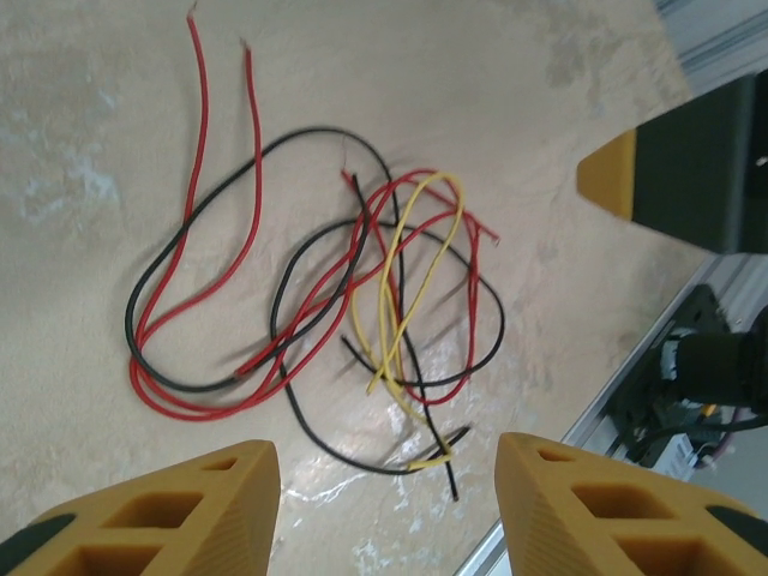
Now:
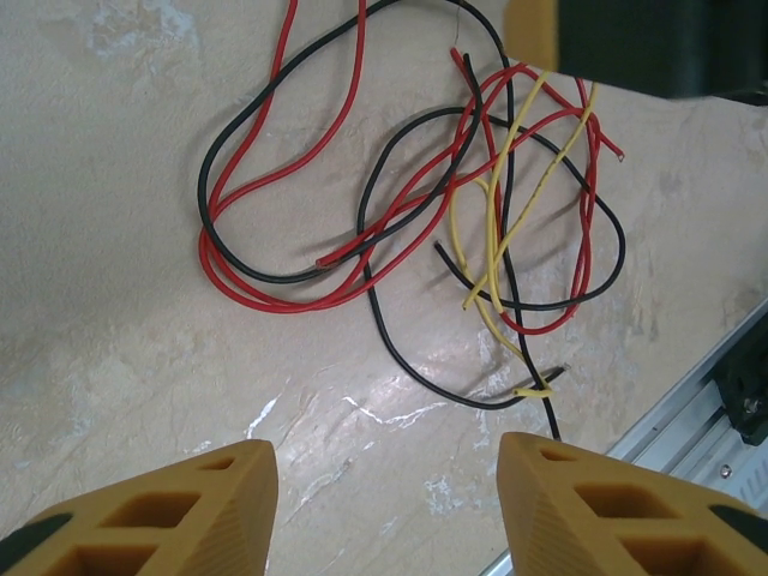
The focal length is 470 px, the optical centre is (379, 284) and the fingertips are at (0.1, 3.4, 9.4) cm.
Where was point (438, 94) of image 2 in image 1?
[333, 209]
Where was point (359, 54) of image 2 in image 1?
[258, 188]
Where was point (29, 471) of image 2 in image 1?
out of view
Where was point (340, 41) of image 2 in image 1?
[242, 180]
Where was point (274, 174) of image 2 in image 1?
[193, 299]
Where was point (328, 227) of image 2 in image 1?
[244, 337]
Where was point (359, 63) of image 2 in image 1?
[259, 195]
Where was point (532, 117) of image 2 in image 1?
[419, 216]
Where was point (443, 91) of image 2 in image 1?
[337, 207]
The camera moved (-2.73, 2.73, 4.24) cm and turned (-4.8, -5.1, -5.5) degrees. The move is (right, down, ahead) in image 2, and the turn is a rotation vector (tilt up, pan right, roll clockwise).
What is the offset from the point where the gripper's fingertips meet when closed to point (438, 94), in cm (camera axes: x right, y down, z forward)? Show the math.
Match in image 1: (333, 209)
Lens distortion: small
With the camera's turn undone = (333, 209) rotated by (4.8, 5.1, 5.5) degrees = (384, 166)
Disparity in y = 166 - 94 = 72 px
Pixels from centre = 166 - 284 = -118 px
Depth = (focal length · move down - pixels from centre · move ahead) / disparity = (470 · 2.73 - (-118) · 4.24) / 72 = (1283.1 - (-500.32)) / 72 = 1783.42 / 72 = 24.8 cm
Right of the camera ≈ 3.2 cm
Down from the camera ≈ -10.1 cm
From the fingertips = (right, down, depth) - fingertips = (3.2, -10.1, 24.8) - (0.1, 3.4, 9.4) = (3.1, -13.5, 15.4) cm
Is that point where the fingertips would close? no
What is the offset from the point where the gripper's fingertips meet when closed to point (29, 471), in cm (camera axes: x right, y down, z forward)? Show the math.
Match in image 1: out of view, so can't triangulate
Depth ≈ 16.8 cm
Right of the camera ≈ -12.7 cm
Down from the camera ≈ 6.8 cm
From the fingertips = (right, down, depth) - fingertips = (-12.7, 6.8, 16.8) - (0.1, 3.4, 9.4) = (-12.8, 3.4, 7.4) cm
Is that point where the fingertips would close? no
